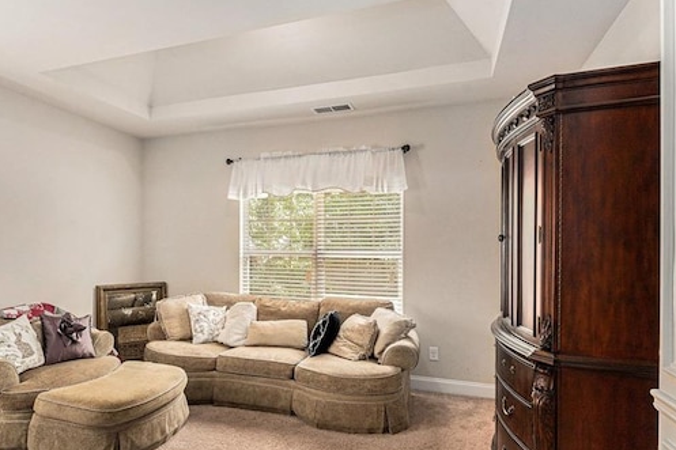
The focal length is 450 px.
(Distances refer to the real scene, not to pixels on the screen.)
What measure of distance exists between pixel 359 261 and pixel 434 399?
1432mm

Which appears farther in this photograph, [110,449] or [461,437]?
[461,437]

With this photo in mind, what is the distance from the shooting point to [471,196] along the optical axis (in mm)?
4176

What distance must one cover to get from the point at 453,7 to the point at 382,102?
3.44 ft

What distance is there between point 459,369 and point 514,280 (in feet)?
6.13

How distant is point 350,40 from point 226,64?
1186 mm

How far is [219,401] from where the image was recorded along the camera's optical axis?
142 inches

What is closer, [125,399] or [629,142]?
[629,142]

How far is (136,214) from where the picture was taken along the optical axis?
515 centimetres

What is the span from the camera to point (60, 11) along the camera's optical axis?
8.01 feet

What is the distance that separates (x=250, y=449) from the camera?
2852 millimetres

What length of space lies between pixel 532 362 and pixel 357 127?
2.98 meters

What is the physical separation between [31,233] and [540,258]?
4048 mm

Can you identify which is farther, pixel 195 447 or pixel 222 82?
pixel 222 82

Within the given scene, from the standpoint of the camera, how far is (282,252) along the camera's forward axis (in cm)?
477

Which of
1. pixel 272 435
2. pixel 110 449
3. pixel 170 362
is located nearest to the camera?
pixel 110 449

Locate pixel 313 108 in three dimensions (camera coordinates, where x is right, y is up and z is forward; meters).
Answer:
(-0.24, 1.10, 4.24)

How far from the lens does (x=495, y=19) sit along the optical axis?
2.99 m

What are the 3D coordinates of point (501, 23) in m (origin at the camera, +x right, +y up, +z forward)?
(0.98, 1.22, 2.88)

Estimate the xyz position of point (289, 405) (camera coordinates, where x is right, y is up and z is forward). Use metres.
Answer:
(-0.39, -1.43, 3.45)

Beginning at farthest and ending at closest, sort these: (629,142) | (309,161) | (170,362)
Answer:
(309,161) > (170,362) > (629,142)

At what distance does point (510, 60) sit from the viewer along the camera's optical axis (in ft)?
10.7

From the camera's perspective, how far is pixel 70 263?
13.7 feet
